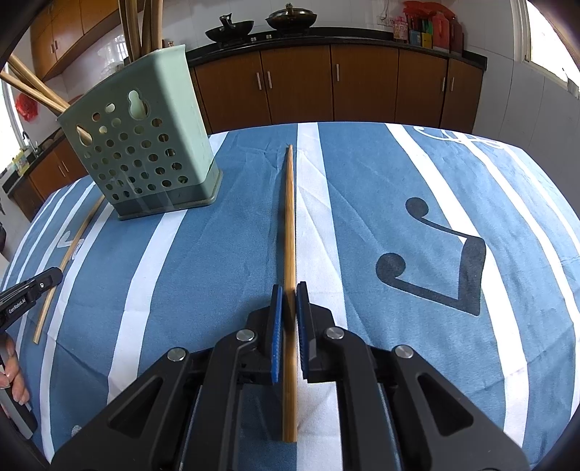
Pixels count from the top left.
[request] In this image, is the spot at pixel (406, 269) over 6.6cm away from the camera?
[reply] yes
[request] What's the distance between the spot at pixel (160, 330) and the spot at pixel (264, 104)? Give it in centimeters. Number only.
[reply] 131.2
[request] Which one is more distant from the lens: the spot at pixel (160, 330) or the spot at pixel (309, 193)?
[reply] spot at pixel (309, 193)
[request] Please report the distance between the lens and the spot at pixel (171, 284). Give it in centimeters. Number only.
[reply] 14.4
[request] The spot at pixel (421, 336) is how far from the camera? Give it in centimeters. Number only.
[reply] 10.3
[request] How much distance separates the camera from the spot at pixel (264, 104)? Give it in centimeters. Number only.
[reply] 113.8
